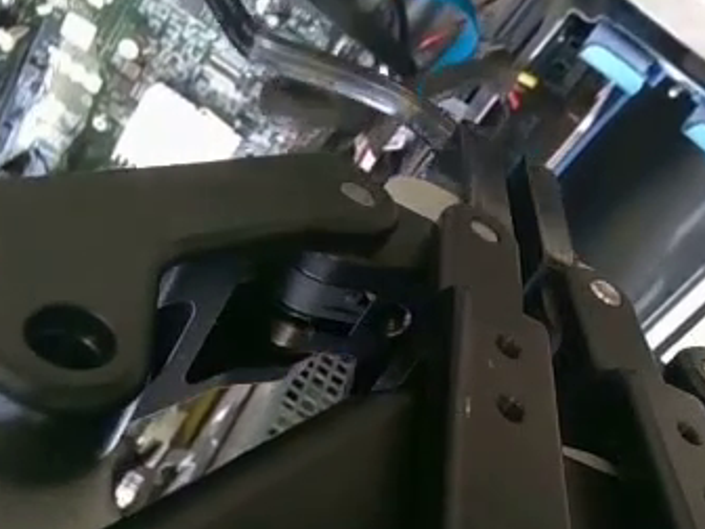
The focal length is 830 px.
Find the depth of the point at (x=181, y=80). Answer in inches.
14.6 in
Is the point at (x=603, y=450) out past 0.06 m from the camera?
Yes
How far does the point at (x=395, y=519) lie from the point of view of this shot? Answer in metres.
0.077 m
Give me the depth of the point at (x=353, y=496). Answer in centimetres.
7.7 cm
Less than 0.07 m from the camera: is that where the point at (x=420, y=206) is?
No
